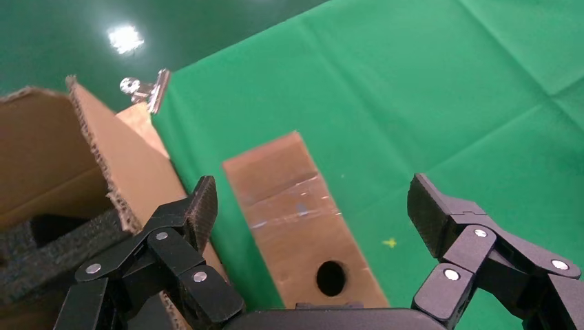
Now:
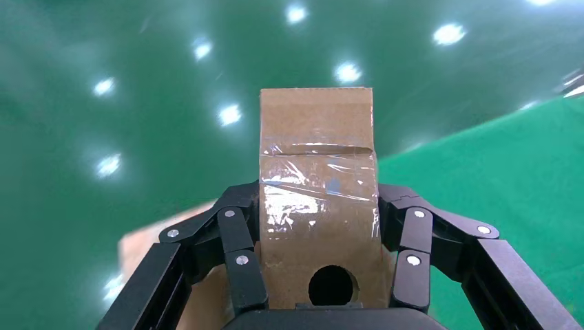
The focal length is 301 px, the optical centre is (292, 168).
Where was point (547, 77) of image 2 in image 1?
out of view
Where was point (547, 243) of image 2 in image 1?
[399, 154]
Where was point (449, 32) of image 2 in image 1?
out of view
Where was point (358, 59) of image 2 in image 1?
out of view
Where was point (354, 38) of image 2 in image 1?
out of view
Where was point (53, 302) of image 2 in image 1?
out of view
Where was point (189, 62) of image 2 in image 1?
out of view
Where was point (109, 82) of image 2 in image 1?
out of view
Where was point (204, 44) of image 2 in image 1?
out of view
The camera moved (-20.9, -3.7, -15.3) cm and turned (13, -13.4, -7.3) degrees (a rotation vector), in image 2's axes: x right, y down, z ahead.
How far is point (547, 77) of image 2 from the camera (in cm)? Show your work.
Match in image 1: out of view, so can't triangulate
Depth ≈ 68.2 cm
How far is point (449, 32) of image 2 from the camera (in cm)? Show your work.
Match in image 1: out of view, so can't triangulate
Depth ≈ 77.0 cm
